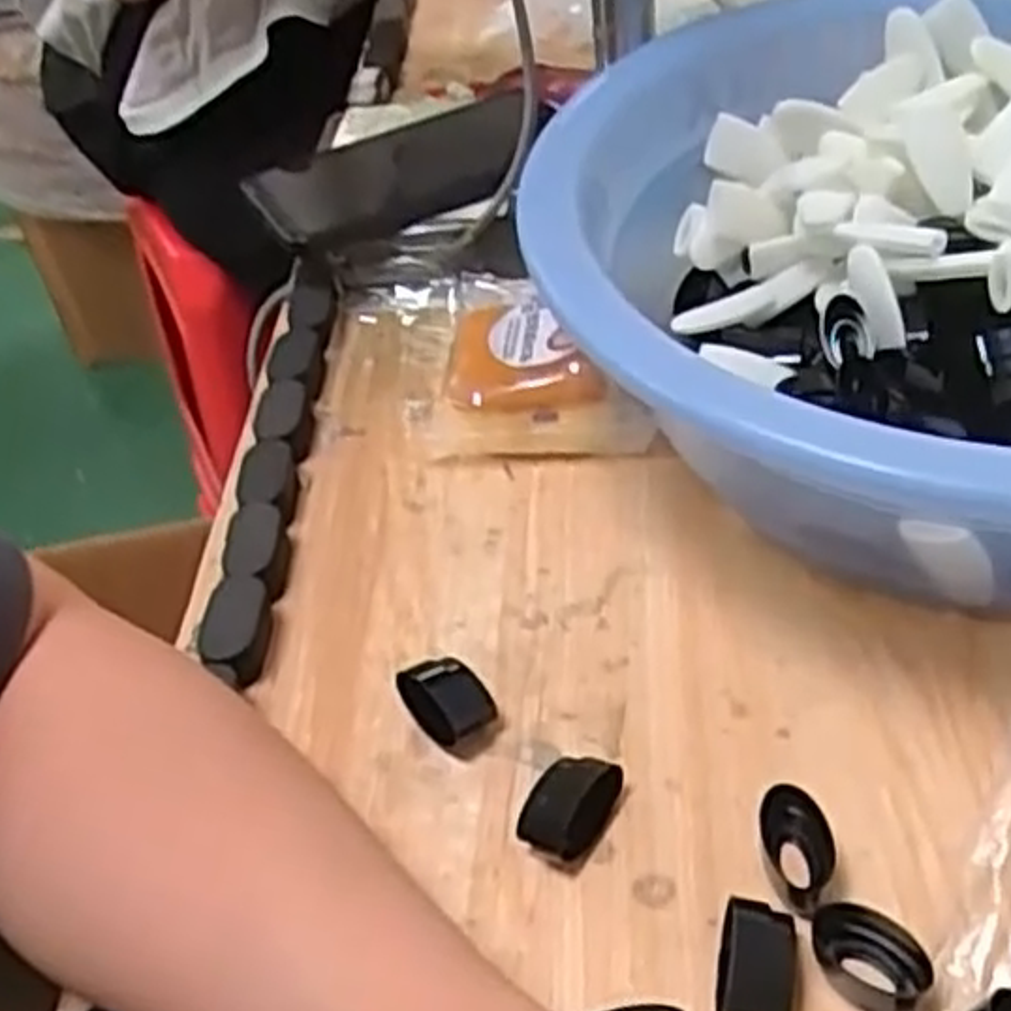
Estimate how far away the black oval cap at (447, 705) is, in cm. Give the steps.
Edges: (422, 661), (477, 744)
Physical span ≈ 3.2 cm
Span in the image = √((477 − 422)² + (744 − 661)²) = 100 px
Focal length ≈ 1210 px
Distance from the camera = focal length × physical span / span in the image = 1210 × 3.2 / 100 = 38.7 cm
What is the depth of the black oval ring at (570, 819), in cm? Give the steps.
Edges: (599, 759), (546, 859)
Physical span ≈ 3.4 cm
Span in the image = √((599 − 546)² + (859 − 759)²) = 113 px
Distance from the camera = focal length × physical span / span in the image = 1210 × 3.4 / 113 = 36.4 cm
